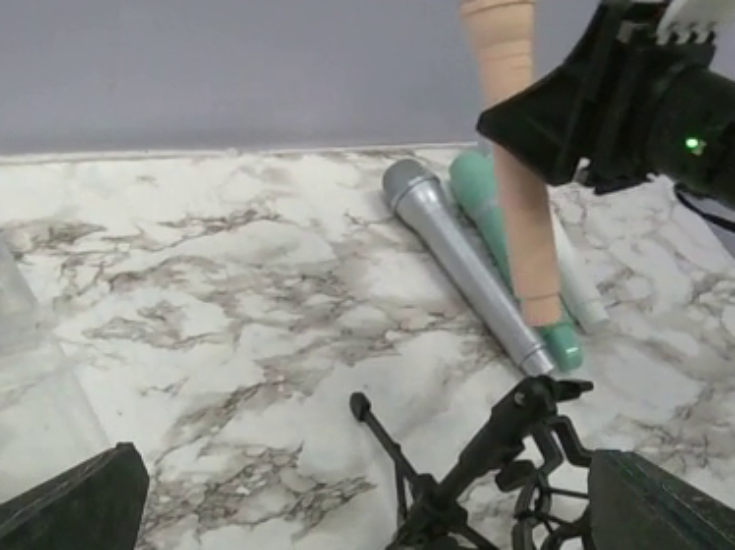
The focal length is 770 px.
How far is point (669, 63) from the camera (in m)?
0.386
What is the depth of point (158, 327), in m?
0.540
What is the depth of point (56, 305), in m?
0.521
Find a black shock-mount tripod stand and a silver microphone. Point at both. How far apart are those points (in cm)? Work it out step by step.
Black shock-mount tripod stand: at (435, 527), depth ≈ 45.7 cm
Silver microphone: at (413, 193), depth ≈ 67.2 cm
Difference across the image ≈ 24.9 cm
Depth difference = 67.2 − 45.7 = 21.5 cm
Distance = √(difference across the image² + depth difference²) = √(24.9² + 21.5²) = 32.9 cm
